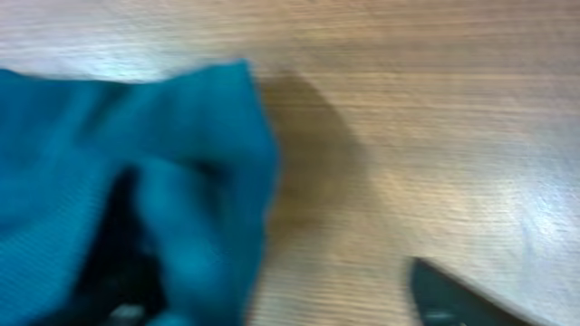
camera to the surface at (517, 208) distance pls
13.1 centimeters

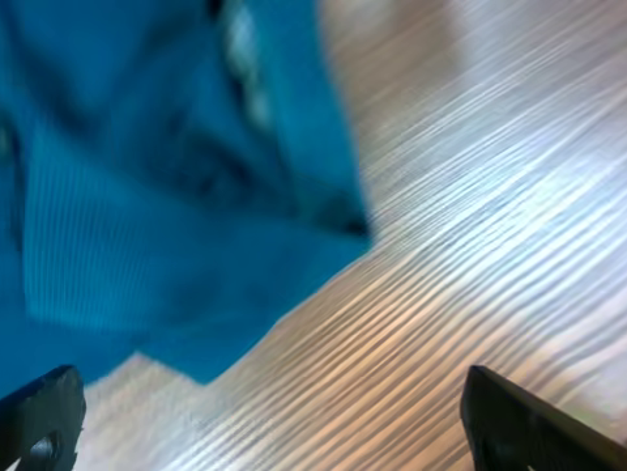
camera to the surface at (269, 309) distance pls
20.5 centimeters

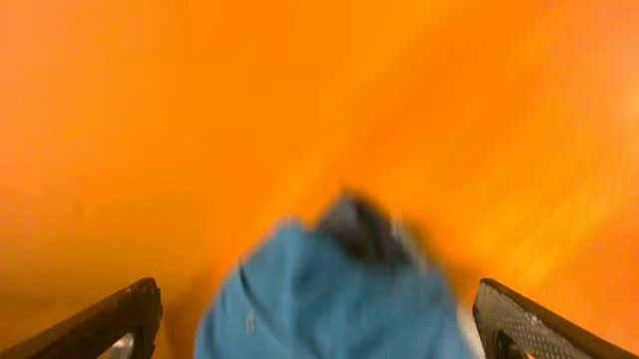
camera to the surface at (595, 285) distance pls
34.1 centimeters

